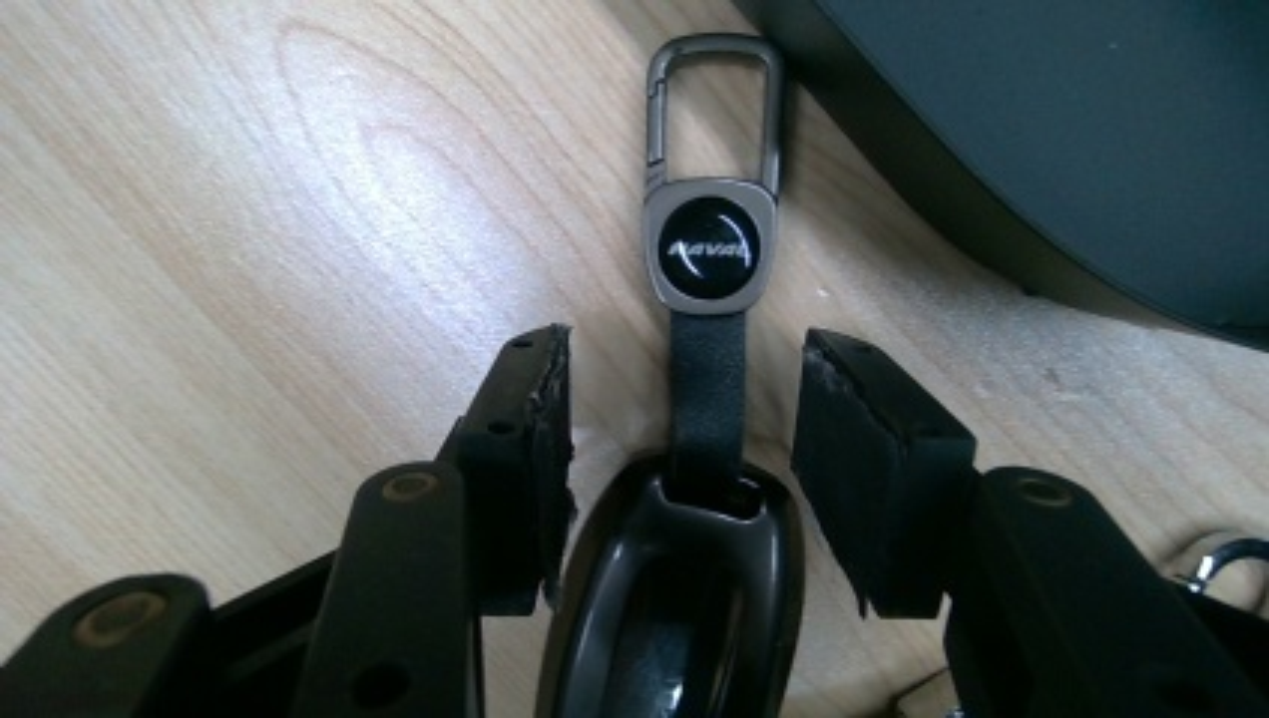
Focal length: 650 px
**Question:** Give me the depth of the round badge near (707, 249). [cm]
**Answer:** 8.6cm

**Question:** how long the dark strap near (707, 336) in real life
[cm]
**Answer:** 2.5cm

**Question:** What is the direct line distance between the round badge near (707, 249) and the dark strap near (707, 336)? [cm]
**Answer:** 1.2cm

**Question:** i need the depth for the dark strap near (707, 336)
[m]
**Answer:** 0.088m

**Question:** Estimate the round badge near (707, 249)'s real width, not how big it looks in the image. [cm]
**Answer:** 1.4cm

